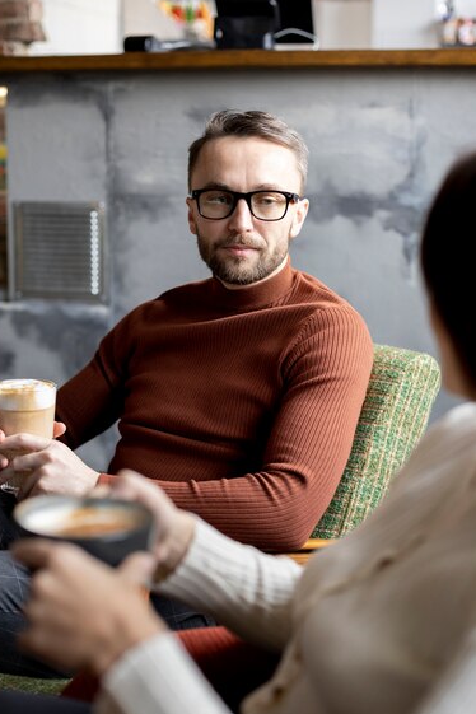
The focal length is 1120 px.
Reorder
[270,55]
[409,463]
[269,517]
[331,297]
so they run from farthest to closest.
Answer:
[270,55] > [331,297] > [269,517] > [409,463]

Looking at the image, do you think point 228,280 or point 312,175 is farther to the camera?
point 312,175

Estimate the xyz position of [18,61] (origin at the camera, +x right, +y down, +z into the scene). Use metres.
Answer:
(-0.75, -1.01, 3.82)

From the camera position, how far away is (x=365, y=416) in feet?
6.91

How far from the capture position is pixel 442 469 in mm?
1231

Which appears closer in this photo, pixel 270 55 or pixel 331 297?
pixel 331 297

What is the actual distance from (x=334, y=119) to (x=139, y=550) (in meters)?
2.87

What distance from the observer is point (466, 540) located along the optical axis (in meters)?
1.05

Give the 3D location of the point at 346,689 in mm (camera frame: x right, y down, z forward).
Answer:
(100, 306, 1025)

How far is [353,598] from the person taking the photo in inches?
43.6

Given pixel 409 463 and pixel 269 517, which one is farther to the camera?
pixel 269 517

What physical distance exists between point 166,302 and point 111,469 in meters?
0.39

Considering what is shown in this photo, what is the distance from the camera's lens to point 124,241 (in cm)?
388

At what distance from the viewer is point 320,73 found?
12.0 feet

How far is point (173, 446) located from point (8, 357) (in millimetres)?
2011

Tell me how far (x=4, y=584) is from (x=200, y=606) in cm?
74

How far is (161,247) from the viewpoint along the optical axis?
3845 millimetres

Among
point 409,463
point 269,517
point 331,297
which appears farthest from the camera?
point 331,297

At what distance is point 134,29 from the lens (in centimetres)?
709

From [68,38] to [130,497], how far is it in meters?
4.82

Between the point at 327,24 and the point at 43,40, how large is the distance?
3.84 metres

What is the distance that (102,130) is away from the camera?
387 cm

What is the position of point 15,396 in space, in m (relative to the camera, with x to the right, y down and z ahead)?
(-0.40, 0.07, 1.99)
